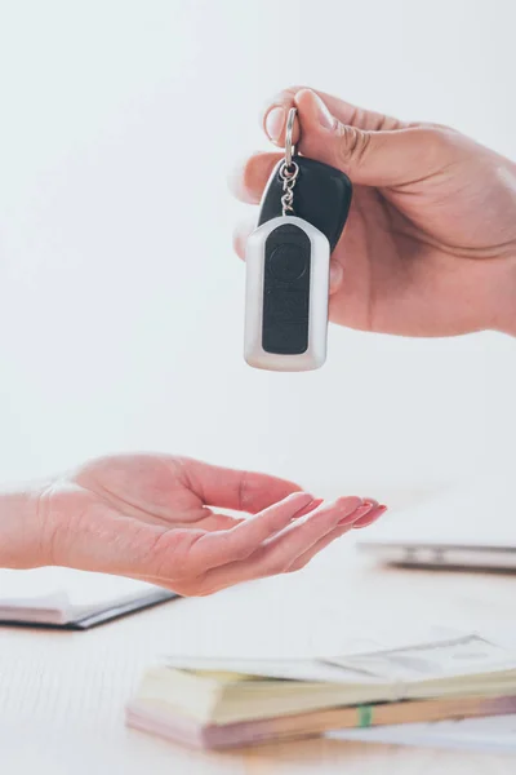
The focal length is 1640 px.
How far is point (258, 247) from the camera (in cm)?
61.8
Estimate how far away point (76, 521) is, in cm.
60.2
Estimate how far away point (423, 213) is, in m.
0.764
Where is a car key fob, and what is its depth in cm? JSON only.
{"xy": [293, 264], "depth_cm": 61.5}
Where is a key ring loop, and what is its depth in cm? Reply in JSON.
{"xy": [289, 137], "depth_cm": 65.8}
